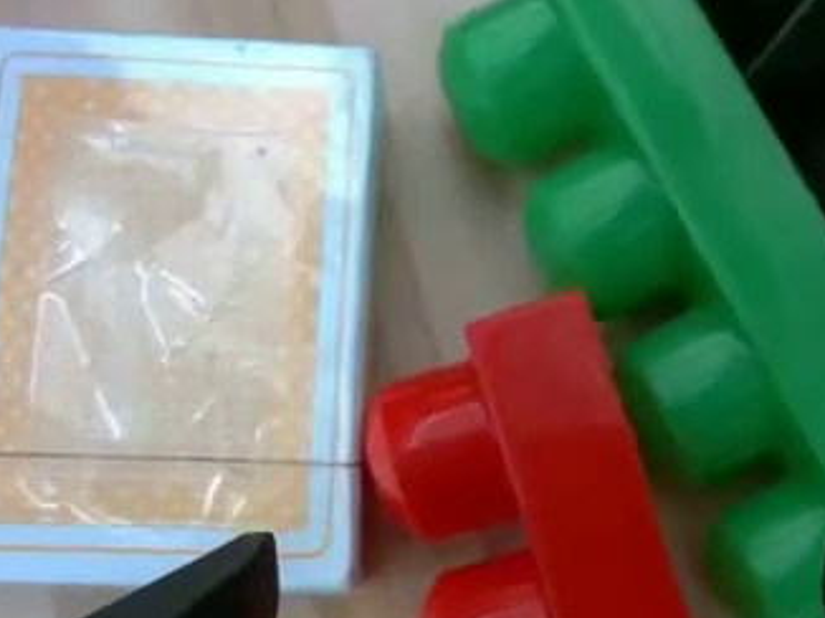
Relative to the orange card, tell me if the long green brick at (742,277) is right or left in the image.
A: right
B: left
A

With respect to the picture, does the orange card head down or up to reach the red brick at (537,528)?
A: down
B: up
A

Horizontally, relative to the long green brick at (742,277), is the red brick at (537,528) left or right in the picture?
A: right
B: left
B

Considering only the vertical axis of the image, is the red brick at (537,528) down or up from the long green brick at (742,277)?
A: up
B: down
B

